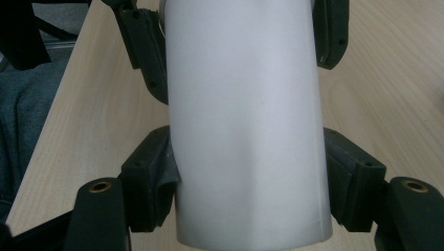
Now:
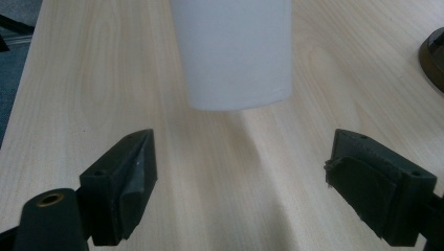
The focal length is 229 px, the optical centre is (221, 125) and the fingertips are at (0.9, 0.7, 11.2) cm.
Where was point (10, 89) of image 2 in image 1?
[47, 98]
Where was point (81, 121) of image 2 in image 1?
[104, 139]
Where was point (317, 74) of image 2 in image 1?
[336, 111]
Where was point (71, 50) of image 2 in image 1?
[103, 69]
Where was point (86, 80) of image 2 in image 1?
[113, 99]
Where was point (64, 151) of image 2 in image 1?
[85, 166]
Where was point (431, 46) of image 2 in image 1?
out of view
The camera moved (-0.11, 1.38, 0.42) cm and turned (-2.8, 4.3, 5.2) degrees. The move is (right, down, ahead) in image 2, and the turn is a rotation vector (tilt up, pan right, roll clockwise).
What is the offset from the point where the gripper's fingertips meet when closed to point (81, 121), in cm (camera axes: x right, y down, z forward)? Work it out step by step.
Match in image 1: (104, 139)
Lens distortion: small
Without the rotation = (104, 139) rotated by (2.8, -4.3, -5.2) degrees = (83, 140)
Shift in y = 140 − 121 = 19 px
Pixels from centre = 140 − 125 = 15 px
Depth = (focal length × move down − pixels from centre × move ahead) / shift = (229 × 1.38 − 15 × 0.42) / 19 = (316.02 − 6.3) / 19 = 309.72 / 19 = 16.3 cm
Right of the camera = (x − centre x) × depth / focal length = (81 − 221) × 16.3 / 229 = -10.0 cm
Down from the camera = (y − centre y) × depth / focal length = (121 − 125) × 16.3 / 229 = -0.3 cm
Offset = (right, down, depth) − fingertips = (-10.0, -0.3, 16.3) − (0.9, 0.7, 11.2) = (-10.9, -1.0, 5.1) cm
Would closing now pinch that exact spot? no
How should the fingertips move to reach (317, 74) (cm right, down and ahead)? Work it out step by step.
Match in image 1: (336, 111)
Lens distortion: small
Without the rotation = (336, 111) rotated by (2.8, -4.3, -5.2) degrees = (314, 91)
Shift in y = 91 − 74 = 17 px
Pixels from centre = 91 − 125 = -34 px
Depth = (focal length × move down − pixels from centre × move ahead) / shift = (229 × 1.38 − (-34) × 0.42) / 17 = (316.02 − (-14.28)) / 17 = 330.3 / 17 = 19.4 cm
Right of the camera = (x − centre x) × depth / focal length = (317 − 221) × 19.4 / 229 = 8.1 cm
Down from the camera = (y − centre y) × depth / focal length = (74 − 125) × 19.4 / 229 = -4.3 cm
Offset = (right, down, depth) − fingertips = (8.1, -4.3, 19.4) − (0.9, 0.7, 11.2) = (7.2, -5.0, 8.2) cm
Would closing now pinch that exact spot? no
